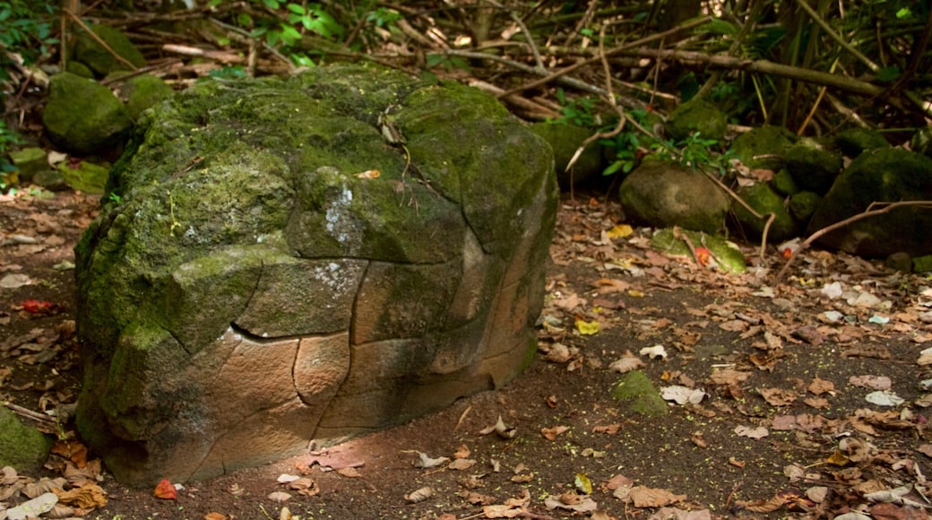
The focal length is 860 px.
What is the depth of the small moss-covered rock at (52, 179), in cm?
591.0
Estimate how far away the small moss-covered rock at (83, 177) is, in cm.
605.9
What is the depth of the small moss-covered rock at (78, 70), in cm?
702.3
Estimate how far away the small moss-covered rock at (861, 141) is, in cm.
608.6
